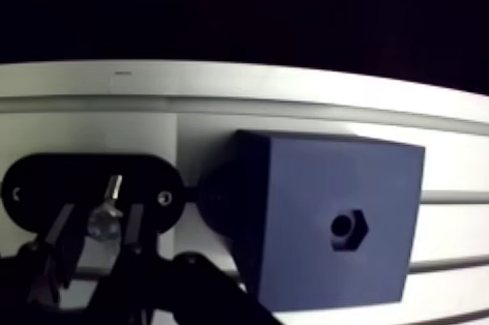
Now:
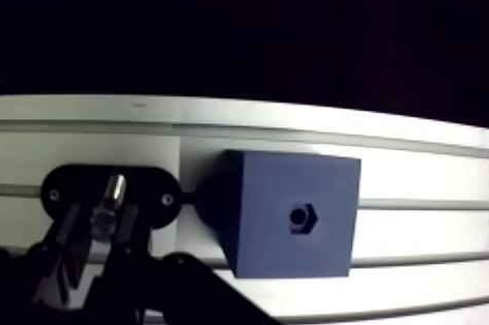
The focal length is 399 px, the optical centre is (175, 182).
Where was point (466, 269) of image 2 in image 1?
out of view
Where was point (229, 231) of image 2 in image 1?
[246, 241]
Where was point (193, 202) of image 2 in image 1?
[195, 200]
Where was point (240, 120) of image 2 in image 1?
[257, 91]
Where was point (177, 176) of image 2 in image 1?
[176, 166]
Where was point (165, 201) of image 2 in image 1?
[162, 199]
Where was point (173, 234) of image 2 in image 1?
[171, 241]
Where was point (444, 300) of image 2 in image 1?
[486, 307]
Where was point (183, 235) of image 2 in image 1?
[184, 242]
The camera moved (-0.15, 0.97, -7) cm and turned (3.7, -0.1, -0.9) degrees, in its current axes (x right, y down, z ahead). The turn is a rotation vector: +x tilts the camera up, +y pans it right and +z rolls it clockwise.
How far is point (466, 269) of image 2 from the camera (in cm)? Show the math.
Same point in image 1: out of view, so can't triangulate
Estimated depth ≈ 30.3 cm
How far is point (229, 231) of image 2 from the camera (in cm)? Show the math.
Same point in image 1: (246, 241)
Lens distortion: small
With the camera's turn undone = (246, 241) rotated by (-3.7, 0.1, 0.9) degrees = (246, 269)
Parallax in y = 269 - 231 = 38 px
Pixels from centre = 269 - 182 = 87 px
Depth = (focal length * move down - pixels from centre * move ahead) / parallax = (399 * 0.97 - 87 * (-7)) / 38 = (387.03 - (-609)) / 38 = 996.03 / 38 = 26.2 cm
